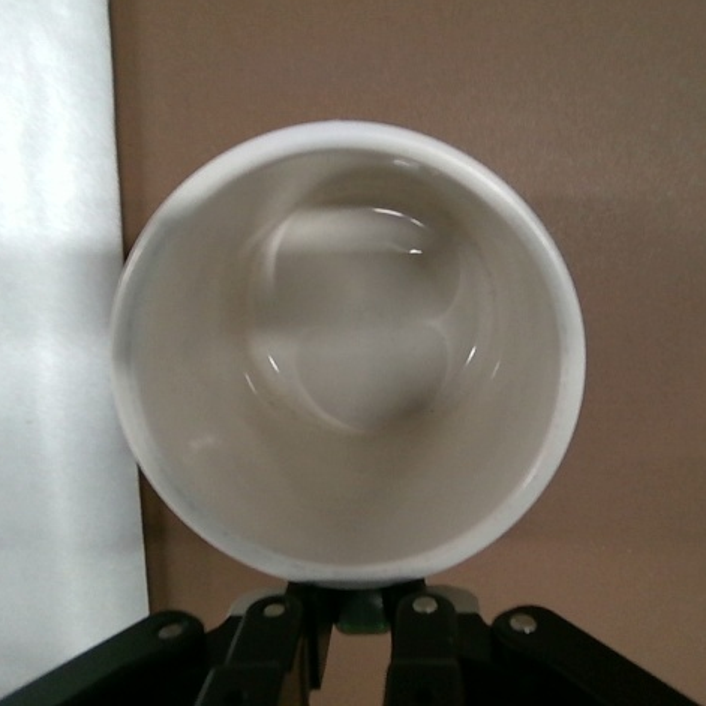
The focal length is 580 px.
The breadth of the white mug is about 97 mm.
